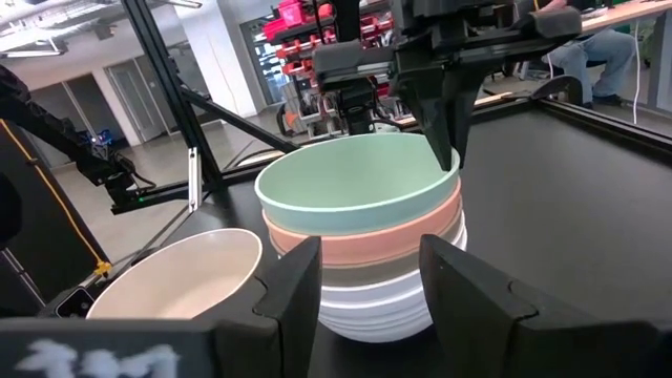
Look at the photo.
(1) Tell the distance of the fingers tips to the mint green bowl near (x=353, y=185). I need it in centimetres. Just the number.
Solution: 21.5
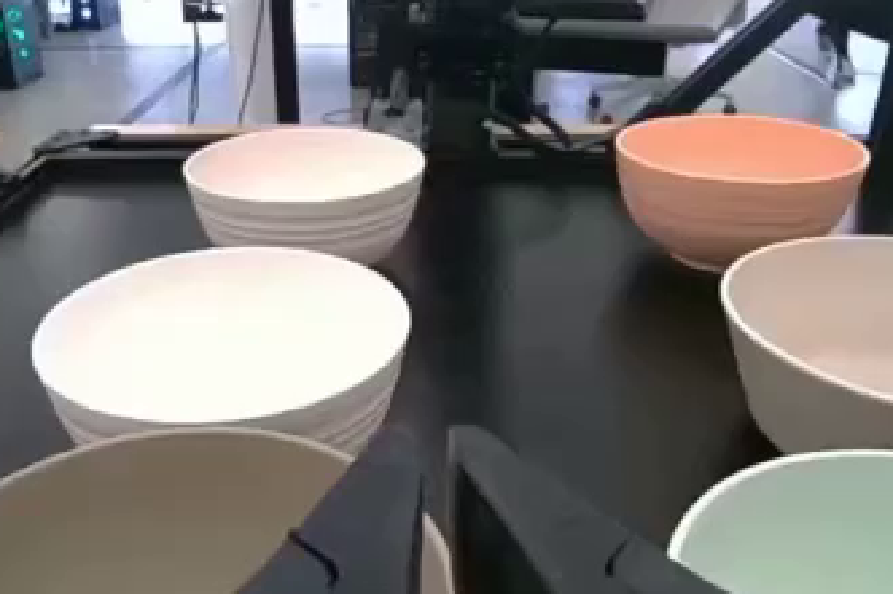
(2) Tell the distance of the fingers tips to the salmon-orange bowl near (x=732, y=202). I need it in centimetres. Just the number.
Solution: 44.8
